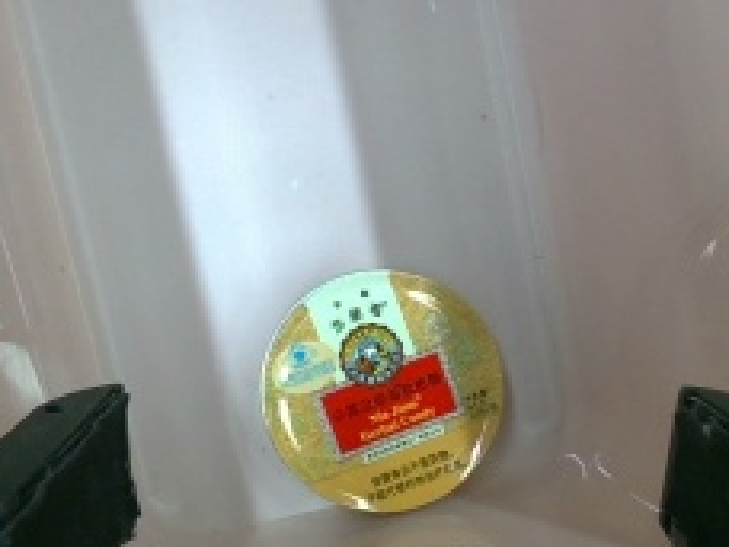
How much is the width of the round gold candy tin in inches?
2.7
What depth would a depth sensor at the camera report for the round gold candy tin in inches?
7.8
